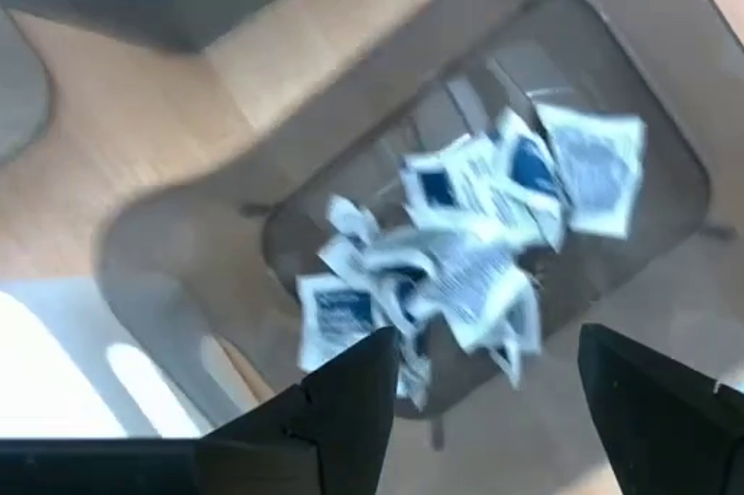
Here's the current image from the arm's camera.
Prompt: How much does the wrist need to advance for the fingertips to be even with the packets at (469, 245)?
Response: About 8.3 cm.

